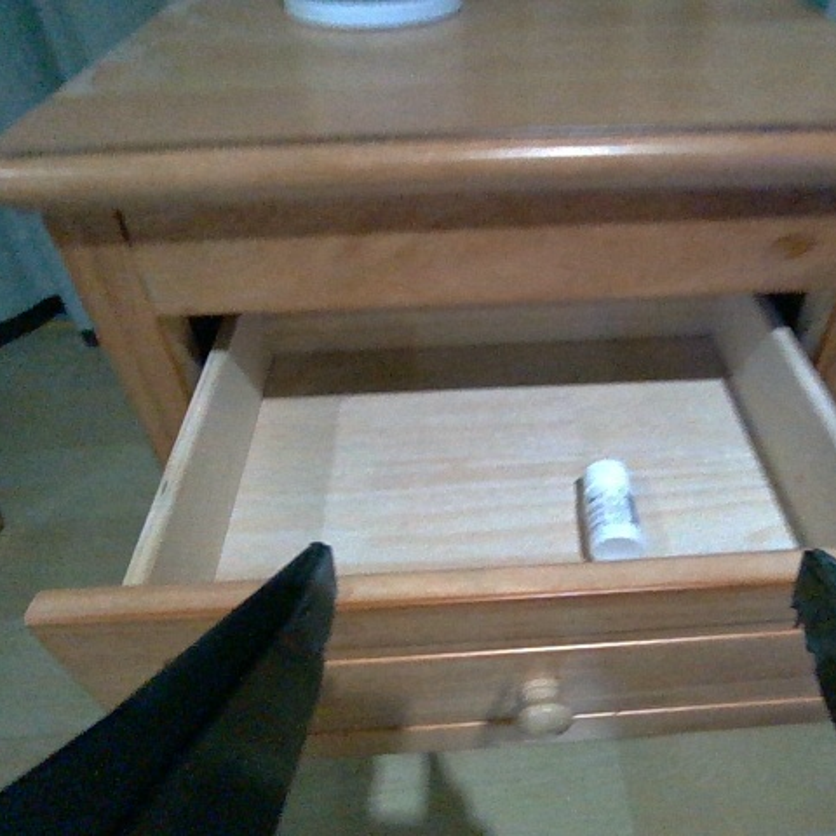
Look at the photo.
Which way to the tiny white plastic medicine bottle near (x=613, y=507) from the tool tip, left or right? right
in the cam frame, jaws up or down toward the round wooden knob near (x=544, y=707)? down
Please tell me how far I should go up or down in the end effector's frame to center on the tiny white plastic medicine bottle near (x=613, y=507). down: 15.3 cm
